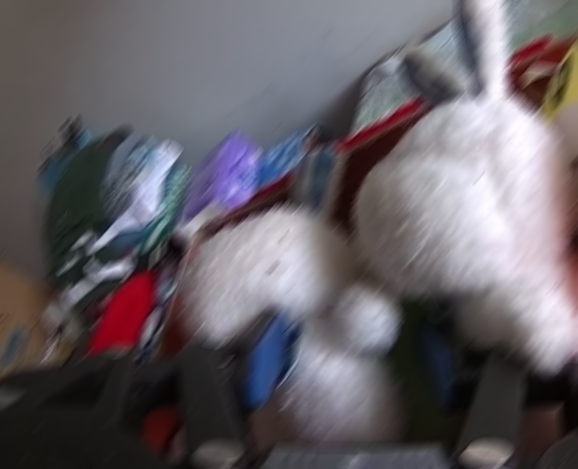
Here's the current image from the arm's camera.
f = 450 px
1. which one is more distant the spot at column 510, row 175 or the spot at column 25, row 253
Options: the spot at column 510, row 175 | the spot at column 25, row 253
the spot at column 25, row 253
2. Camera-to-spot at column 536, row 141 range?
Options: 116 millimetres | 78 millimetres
116 millimetres
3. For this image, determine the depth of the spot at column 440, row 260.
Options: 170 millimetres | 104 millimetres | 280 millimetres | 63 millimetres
104 millimetres
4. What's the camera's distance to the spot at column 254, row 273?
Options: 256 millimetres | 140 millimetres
140 millimetres
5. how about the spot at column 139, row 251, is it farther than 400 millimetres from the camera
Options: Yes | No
Yes
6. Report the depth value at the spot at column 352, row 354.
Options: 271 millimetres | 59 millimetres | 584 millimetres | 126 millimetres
126 millimetres
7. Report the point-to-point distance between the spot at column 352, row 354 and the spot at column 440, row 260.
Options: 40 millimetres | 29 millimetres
40 millimetres
